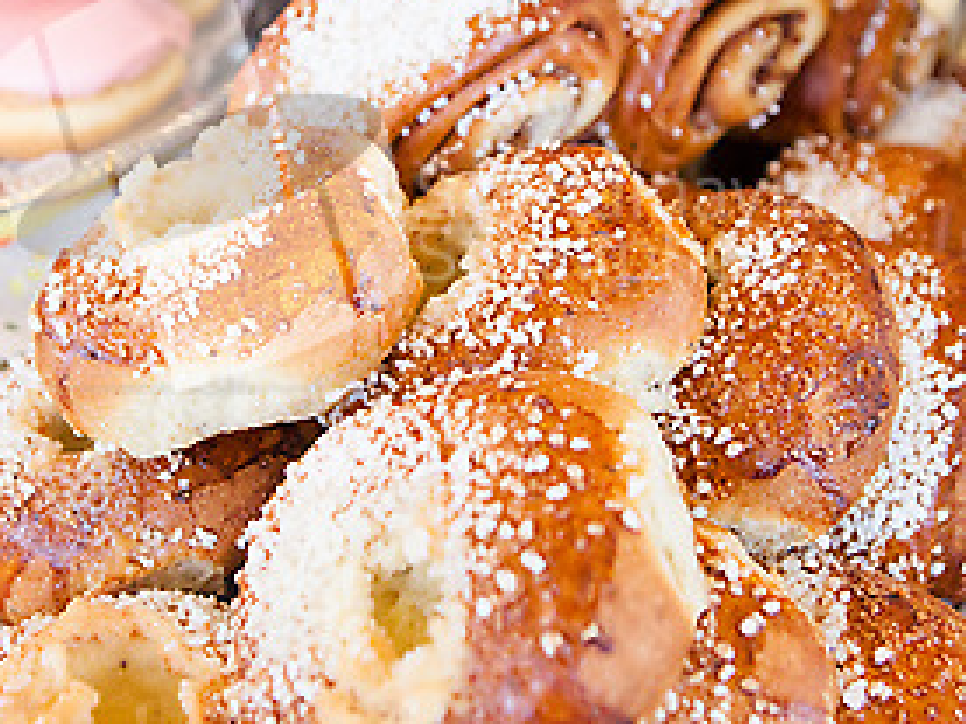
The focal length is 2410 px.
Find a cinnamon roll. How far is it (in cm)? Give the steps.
Pixel: (449, 43)
Edges: (253, 50), (621, 36)
Size in pixels = sqrt((621 - 253)^2 + (50 - 36)^2) = 368 px
Real size ≈ 10.4 cm
Distance from the camera = focal length * real size / size in pixels = 2410 * 10.4 / 368 = 68.1 cm
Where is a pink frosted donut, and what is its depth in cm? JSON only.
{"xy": [64, 61], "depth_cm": 83.3}
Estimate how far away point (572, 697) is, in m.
0.550
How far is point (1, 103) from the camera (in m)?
0.832
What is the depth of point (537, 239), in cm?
63.0
